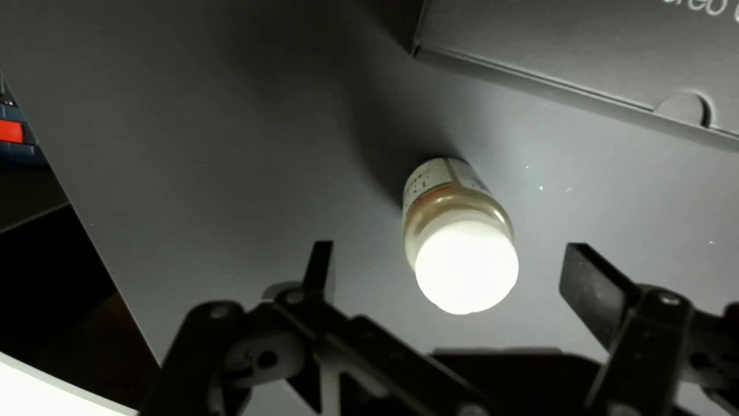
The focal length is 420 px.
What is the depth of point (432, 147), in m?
0.259
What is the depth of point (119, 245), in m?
0.296
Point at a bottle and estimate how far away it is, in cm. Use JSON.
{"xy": [458, 230], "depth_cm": 16.4}
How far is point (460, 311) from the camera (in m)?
0.173
